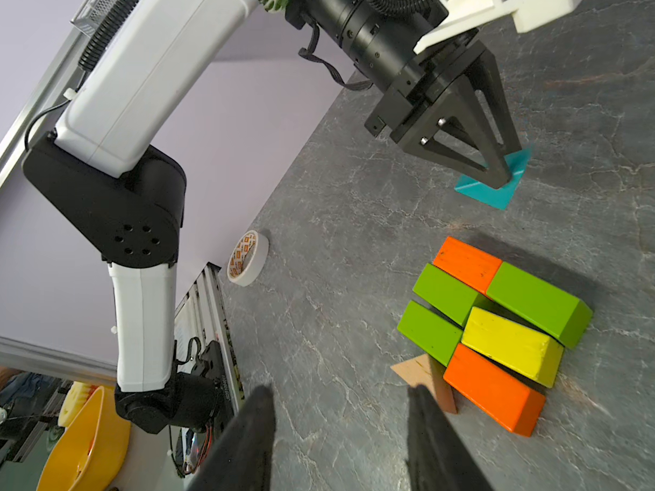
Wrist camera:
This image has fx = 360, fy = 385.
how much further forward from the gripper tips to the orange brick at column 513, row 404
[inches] Close to 3.9 inches.
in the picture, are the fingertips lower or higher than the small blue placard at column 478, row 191 The fingertips are lower in the picture.
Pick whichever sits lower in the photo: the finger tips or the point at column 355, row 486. The point at column 355, row 486 is lower in the photo.
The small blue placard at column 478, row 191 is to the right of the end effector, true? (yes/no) Yes
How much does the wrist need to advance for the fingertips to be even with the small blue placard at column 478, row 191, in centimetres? Around 18.7 centimetres to go.
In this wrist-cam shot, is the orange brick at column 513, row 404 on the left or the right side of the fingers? Pretty sure it's right.
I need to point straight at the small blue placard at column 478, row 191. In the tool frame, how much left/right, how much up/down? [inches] It's 4.2 inches to the right and 1.0 inches down in the gripper's frame.
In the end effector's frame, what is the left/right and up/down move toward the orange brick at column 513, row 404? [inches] Aligning the claw with the orange brick at column 513, row 404 in the gripper frame takes 4.6 inches to the right and 5.2 inches down.
